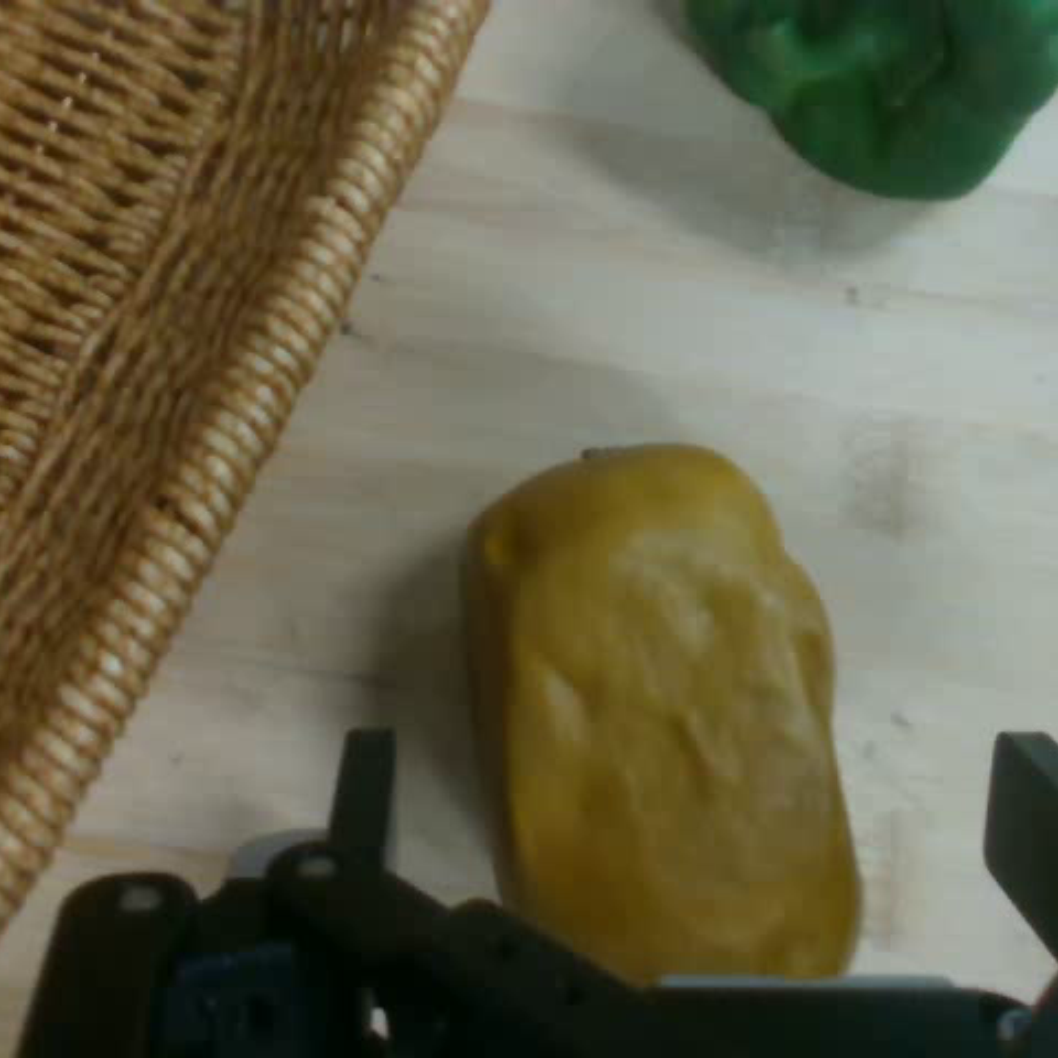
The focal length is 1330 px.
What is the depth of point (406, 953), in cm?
11.3
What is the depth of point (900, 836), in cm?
23.3
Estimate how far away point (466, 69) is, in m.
0.252
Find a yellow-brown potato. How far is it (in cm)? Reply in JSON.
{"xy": [651, 655], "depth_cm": 18.9}
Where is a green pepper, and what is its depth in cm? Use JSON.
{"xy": [904, 98], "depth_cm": 22.6}
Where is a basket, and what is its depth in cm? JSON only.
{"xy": [67, 232], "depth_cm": 23.5}
